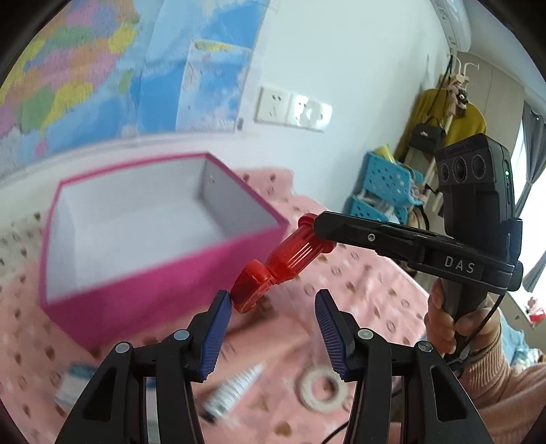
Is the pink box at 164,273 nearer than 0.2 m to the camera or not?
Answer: yep
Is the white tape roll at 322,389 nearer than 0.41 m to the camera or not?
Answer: yep
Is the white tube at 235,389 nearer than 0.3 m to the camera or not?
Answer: yep
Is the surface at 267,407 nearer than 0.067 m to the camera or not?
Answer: nope
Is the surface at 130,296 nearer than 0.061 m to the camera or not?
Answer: nope
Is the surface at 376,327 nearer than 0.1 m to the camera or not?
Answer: nope
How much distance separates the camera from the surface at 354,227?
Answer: roughly 0.125 m
